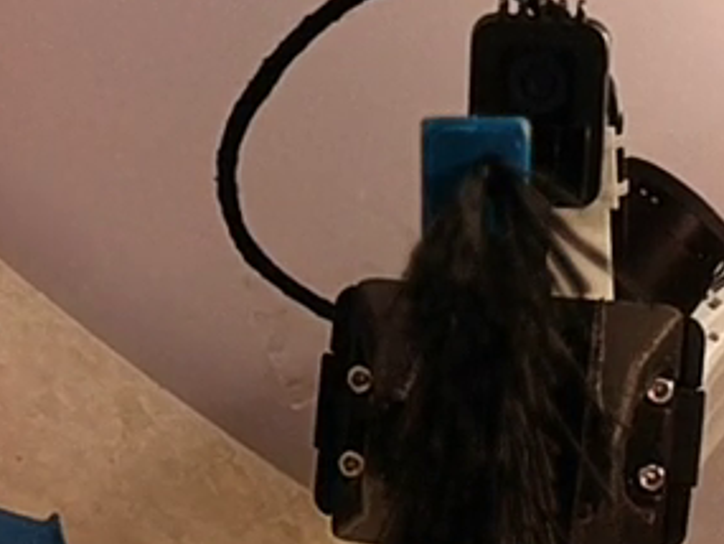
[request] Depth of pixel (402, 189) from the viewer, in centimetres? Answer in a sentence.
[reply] The distance from the camera to pixel (402, 189) is 77.5 centimetres.
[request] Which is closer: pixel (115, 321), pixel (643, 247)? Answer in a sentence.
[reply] Of the two, pixel (115, 321) and pixel (643, 247), the one nearest the camera is pixel (643, 247).
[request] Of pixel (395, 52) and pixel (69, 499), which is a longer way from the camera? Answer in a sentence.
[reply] In terms of distance to the camera, between pixel (395, 52) and pixel (69, 499) the larger belongs to pixel (395, 52).
